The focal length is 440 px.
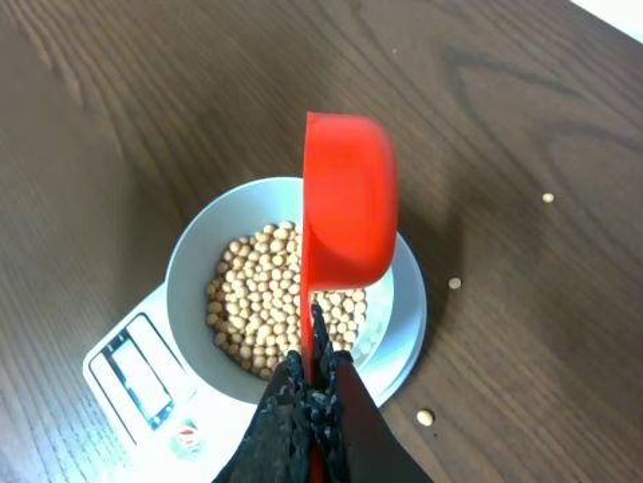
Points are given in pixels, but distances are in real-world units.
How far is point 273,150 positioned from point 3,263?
0.237 meters

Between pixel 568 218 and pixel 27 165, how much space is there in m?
0.430

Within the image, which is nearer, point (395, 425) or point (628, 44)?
point (395, 425)

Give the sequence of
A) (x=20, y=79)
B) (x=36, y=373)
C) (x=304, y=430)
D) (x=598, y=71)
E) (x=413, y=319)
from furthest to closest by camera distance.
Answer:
(x=20, y=79) > (x=598, y=71) > (x=36, y=373) > (x=413, y=319) > (x=304, y=430)

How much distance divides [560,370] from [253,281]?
0.197 m

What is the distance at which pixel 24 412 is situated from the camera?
300mm

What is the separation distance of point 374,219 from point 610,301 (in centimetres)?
25.4

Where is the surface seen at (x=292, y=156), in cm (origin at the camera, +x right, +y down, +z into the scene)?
(-2.3, -6.6, 33.7)

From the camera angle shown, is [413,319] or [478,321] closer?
[413,319]

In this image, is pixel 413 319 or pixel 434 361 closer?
pixel 413 319

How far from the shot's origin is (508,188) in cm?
31.2

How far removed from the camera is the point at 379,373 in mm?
248

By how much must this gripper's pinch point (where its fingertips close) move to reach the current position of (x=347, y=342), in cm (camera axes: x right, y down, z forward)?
(1.9, 2.3, 15.1)

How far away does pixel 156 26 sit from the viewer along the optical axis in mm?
393

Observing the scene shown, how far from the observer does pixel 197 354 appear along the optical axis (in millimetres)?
225

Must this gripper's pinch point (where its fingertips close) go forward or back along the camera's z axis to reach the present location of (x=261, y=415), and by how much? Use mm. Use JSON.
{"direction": "back", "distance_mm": 20}

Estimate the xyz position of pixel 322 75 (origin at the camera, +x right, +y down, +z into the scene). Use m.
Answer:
(0.000, -0.136, 0.357)

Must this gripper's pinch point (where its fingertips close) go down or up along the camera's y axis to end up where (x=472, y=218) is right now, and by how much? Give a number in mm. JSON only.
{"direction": "up", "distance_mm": 51}

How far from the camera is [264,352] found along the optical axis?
245mm

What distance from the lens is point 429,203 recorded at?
31.5cm

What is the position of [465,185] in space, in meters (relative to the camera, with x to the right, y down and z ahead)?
(0.103, -0.040, 0.316)

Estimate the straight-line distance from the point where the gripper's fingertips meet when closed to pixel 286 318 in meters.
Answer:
0.152

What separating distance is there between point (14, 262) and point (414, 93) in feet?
1.138

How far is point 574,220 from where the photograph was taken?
30.1 cm

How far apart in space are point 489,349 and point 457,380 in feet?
0.094

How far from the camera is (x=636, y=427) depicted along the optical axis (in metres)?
0.261

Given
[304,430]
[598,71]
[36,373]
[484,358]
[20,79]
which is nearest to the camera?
[304,430]
